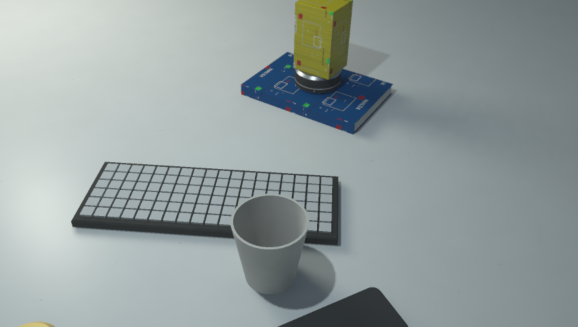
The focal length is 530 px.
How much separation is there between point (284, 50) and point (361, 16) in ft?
0.879

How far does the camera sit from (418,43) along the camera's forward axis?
3.861ft

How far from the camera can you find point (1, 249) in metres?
0.682

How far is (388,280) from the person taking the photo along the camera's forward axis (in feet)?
2.145

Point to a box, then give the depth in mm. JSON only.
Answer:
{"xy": [322, 36], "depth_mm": 888}

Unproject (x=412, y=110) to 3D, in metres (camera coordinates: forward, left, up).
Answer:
(0.962, -0.225, 0.098)

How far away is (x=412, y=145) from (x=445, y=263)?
0.256 m

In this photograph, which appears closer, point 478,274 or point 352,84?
point 478,274

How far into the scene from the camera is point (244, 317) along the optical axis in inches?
23.94

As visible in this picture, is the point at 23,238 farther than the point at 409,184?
No

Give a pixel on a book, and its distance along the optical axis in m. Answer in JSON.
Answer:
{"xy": [319, 107], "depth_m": 0.922}

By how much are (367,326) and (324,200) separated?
0.664ft

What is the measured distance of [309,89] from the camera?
37.44 inches

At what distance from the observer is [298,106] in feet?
3.053

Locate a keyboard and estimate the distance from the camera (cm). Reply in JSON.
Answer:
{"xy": [200, 199], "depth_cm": 73.8}

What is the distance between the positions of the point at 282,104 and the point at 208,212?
0.999ft

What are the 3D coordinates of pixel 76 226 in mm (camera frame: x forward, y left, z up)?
(712, 287, -85)

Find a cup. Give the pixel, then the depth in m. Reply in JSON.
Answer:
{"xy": [269, 230], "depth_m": 0.659}

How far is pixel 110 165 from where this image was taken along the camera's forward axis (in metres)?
0.793

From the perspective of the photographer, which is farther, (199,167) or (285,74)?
(285,74)

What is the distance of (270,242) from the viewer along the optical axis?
2.191 ft
